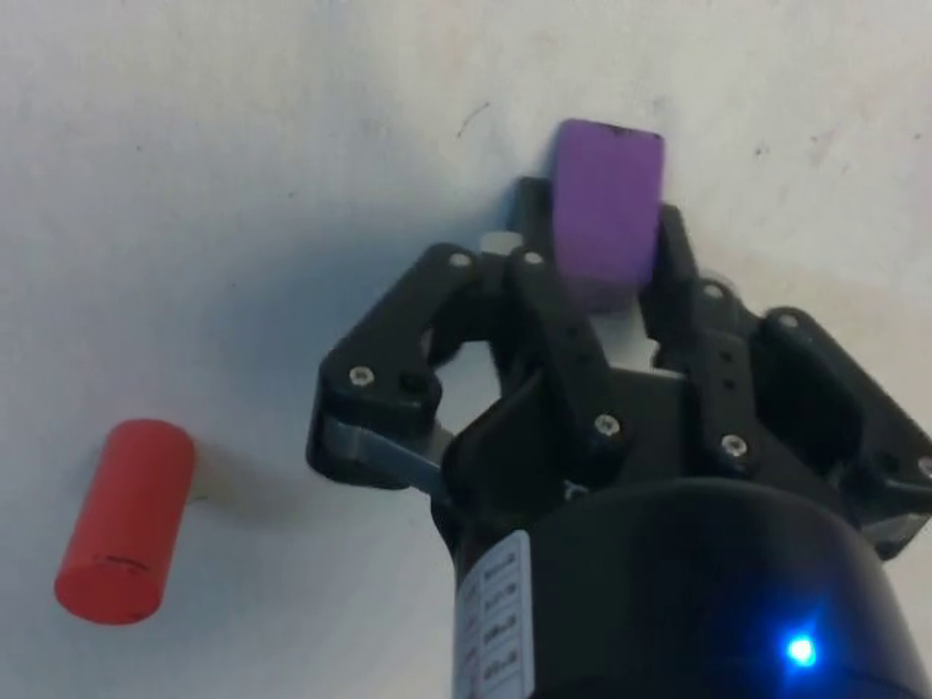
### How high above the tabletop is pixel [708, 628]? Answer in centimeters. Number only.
16.3

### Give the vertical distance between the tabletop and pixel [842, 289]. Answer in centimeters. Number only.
0.0

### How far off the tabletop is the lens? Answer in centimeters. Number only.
22.4

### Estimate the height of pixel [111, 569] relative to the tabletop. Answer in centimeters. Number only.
6.2

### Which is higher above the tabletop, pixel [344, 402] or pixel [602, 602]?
pixel [602, 602]

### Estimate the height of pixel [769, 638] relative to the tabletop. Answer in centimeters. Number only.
16.5

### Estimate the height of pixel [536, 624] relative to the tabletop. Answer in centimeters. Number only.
15.8

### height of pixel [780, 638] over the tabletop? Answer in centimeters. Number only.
16.5

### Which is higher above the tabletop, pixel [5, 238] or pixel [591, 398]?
pixel [591, 398]

